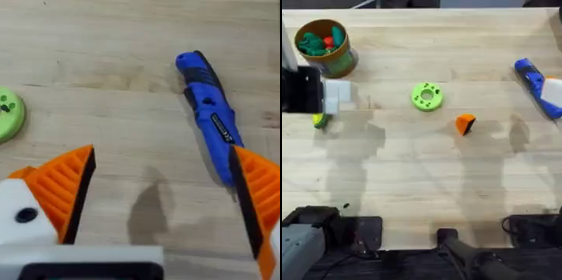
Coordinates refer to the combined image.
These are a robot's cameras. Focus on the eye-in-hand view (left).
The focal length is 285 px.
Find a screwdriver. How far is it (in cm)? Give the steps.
Pixel: (211, 112)
Opposite edges: (197, 125), (232, 110)
Size in the image = sqrt((232 - 197)**2 + (125 - 110)**2) = 38 px
Physical size ~ 5.2 cm
Distance from the camera = focal length * physical size / size in the image = 285 * 5.2 / 38 = 39.0 cm
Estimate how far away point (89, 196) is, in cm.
39.2
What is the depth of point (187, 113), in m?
0.426
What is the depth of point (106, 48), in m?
0.467
